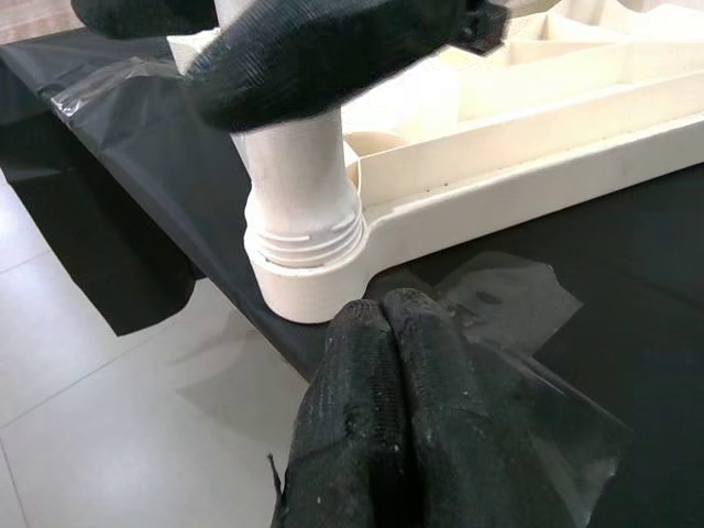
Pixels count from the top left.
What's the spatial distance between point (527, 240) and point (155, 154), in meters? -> 0.258 m
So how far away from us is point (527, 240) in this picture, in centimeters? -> 23.7 cm
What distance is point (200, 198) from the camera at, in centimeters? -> 27.4 cm
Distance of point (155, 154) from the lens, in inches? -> 12.3 in
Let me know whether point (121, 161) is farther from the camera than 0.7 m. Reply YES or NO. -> NO
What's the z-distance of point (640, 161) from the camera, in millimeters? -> 250 mm
